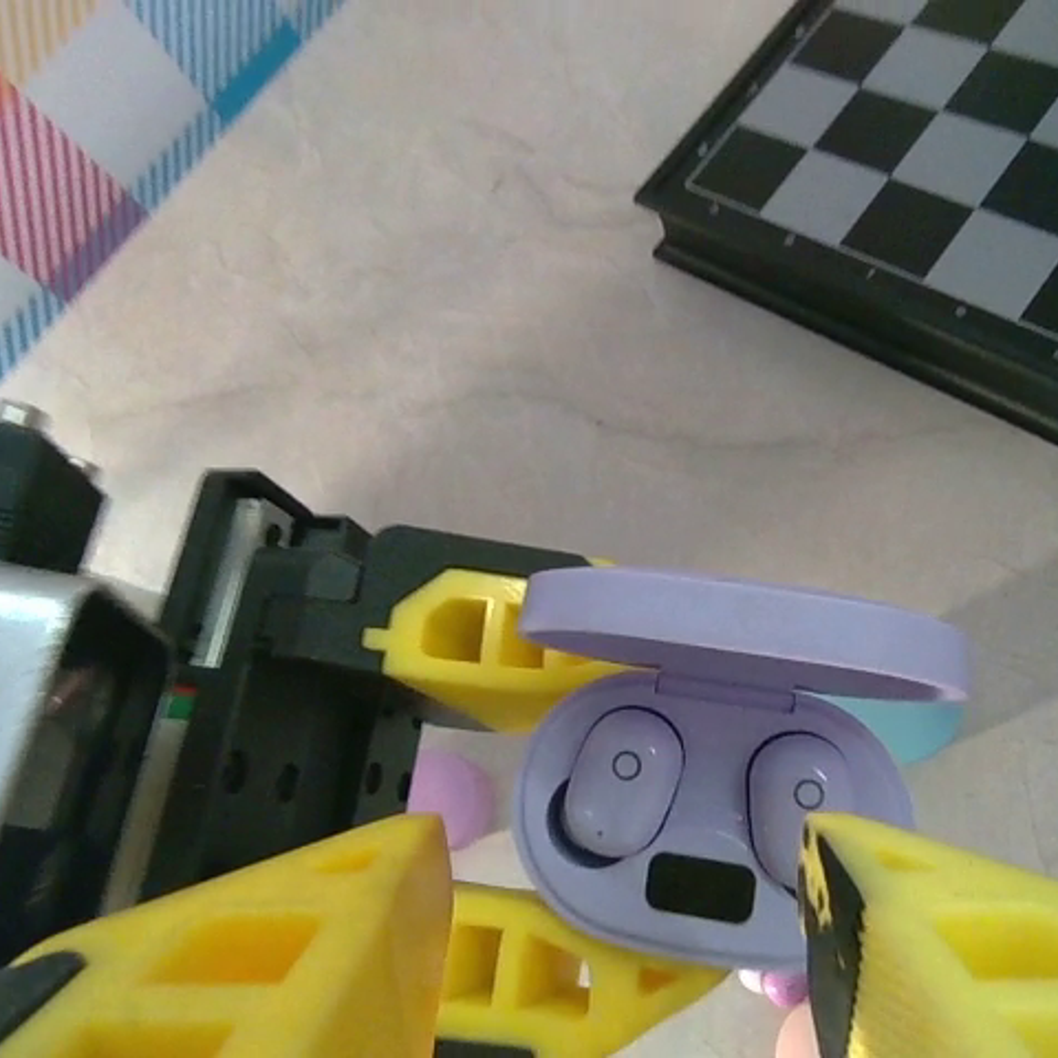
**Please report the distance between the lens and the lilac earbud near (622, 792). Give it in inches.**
The camera is 4.9 in from the lilac earbud near (622, 792).

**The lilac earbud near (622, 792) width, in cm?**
That'd be about 1.5 cm.

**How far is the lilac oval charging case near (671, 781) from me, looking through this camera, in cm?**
Maybe 12.4 cm.

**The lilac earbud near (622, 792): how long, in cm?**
Roughly 2.1 cm at its longest.

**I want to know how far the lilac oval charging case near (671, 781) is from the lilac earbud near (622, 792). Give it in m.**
That's roughly 0.007 m.

